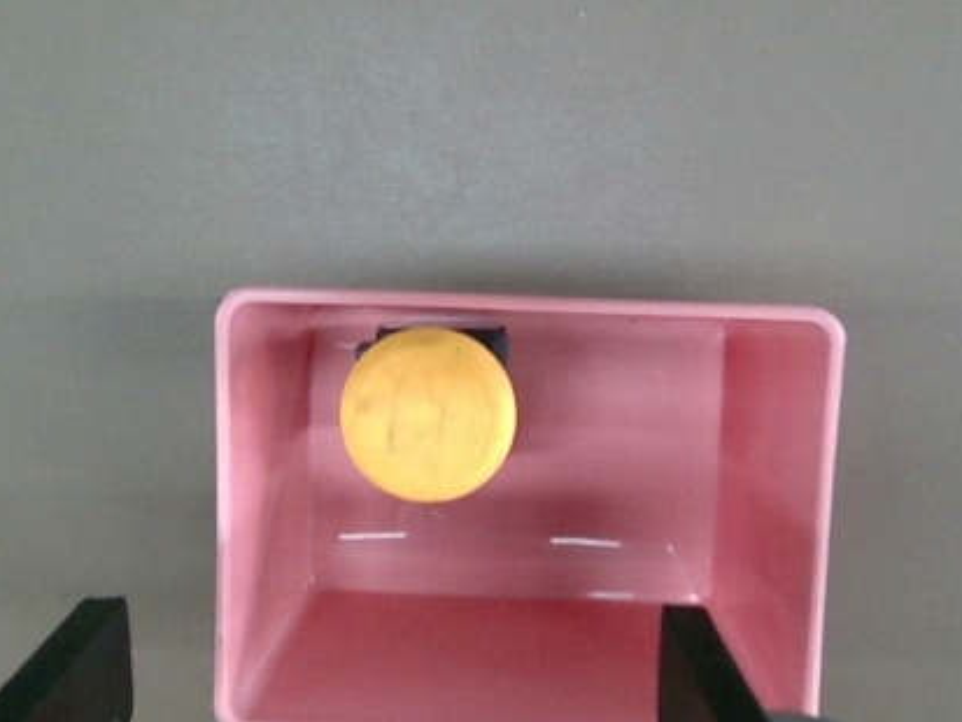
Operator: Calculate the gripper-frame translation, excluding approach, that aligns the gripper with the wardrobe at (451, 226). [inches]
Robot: I can't spot any wardrobe.
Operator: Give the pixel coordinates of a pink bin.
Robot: (527, 308)
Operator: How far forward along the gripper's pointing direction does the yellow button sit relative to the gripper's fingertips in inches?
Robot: Approximately 1.4 inches.
